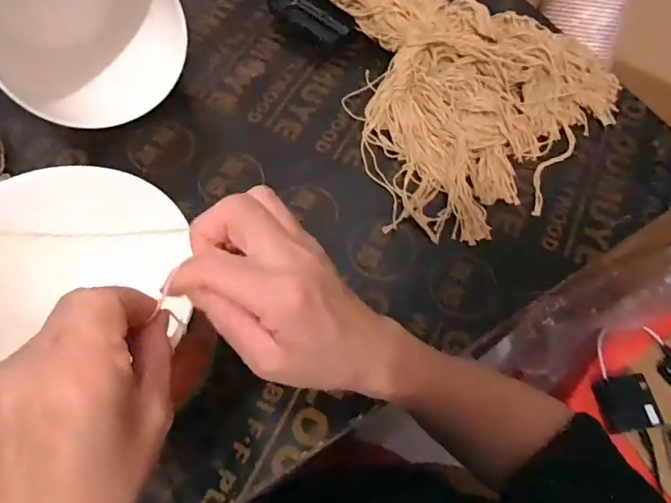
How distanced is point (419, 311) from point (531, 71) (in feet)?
0.95

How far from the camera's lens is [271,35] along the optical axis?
56.0cm

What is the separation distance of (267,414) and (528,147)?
360 mm

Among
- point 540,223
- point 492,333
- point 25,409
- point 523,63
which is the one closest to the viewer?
point 25,409

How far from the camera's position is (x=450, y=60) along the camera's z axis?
50.2 centimetres

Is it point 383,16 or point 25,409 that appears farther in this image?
point 383,16

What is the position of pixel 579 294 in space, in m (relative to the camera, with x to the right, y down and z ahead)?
(0.421, 0.074, 0.779)

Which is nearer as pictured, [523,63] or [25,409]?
[25,409]

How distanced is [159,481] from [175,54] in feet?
1.28

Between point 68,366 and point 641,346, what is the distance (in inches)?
31.86

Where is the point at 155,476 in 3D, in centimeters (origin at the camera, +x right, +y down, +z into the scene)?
(-13.0, 16.4, 35.2)

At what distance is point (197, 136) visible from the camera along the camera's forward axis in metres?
0.50

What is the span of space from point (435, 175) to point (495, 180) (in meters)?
0.06

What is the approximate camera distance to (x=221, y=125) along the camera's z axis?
50.3 centimetres

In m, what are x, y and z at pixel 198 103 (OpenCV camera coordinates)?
(-0.145, -0.159, 0.511)

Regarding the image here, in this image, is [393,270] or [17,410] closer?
[17,410]

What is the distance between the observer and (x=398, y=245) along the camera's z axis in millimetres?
438

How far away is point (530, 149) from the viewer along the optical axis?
1.547 ft

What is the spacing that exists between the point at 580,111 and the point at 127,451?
51.8 cm

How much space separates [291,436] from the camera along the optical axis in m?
0.37

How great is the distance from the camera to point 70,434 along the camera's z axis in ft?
0.61

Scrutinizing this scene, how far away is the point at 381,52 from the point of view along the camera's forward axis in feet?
1.78

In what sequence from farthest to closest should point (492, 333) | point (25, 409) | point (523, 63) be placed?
1. point (523, 63)
2. point (492, 333)
3. point (25, 409)
